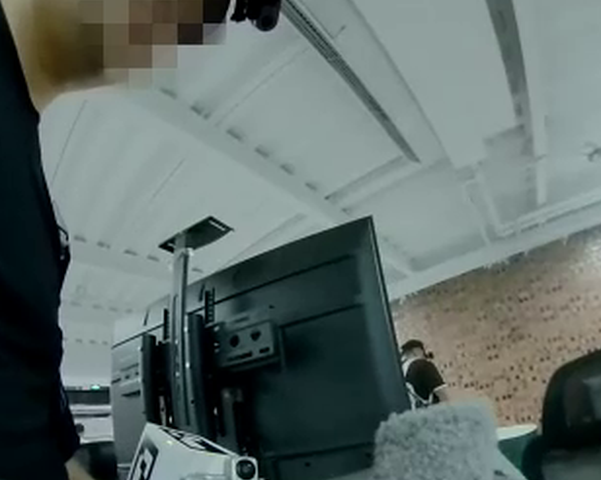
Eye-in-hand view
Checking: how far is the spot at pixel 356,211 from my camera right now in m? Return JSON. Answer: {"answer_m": 2.82}
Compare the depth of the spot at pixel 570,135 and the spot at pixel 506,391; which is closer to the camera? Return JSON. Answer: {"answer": "spot at pixel 570,135"}
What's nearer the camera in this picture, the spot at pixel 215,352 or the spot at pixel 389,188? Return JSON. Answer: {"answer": "spot at pixel 215,352"}
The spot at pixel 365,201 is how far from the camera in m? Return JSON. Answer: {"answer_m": 2.72}
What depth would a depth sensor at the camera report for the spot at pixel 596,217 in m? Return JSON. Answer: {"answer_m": 2.26}
